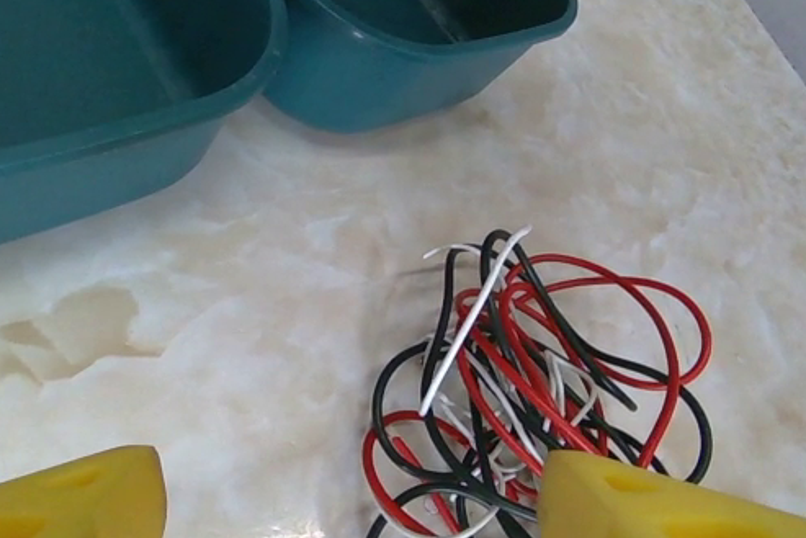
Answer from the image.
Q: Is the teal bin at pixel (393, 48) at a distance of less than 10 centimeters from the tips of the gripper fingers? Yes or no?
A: no
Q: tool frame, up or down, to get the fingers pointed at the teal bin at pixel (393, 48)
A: up
